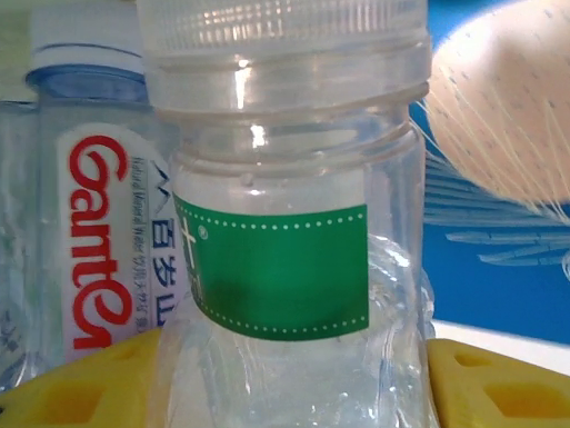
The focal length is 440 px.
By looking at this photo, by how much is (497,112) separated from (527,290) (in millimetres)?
216

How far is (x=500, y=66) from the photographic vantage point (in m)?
0.287

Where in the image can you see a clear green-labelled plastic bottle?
(280, 151)

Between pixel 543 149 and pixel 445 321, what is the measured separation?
0.284 meters

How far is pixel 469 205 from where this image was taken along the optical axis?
1.271 feet

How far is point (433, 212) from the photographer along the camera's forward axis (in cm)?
41.3

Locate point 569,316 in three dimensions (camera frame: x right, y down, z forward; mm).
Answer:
(289, 104, 437)

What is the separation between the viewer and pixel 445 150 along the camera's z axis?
35.7 cm

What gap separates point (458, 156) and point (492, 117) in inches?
1.82

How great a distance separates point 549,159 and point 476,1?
0.445 ft

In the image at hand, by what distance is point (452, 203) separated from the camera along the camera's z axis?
0.395 metres

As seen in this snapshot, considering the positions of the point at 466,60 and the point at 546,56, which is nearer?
the point at 546,56

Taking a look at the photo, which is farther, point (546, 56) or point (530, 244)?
point (530, 244)

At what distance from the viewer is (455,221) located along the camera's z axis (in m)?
0.409

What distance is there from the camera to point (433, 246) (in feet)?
1.465

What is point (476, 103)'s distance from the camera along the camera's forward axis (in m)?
0.315

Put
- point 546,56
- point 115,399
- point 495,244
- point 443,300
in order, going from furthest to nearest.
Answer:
point 443,300
point 495,244
point 546,56
point 115,399

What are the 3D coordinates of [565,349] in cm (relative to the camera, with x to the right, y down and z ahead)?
(31.1, 15.0, 47.8)
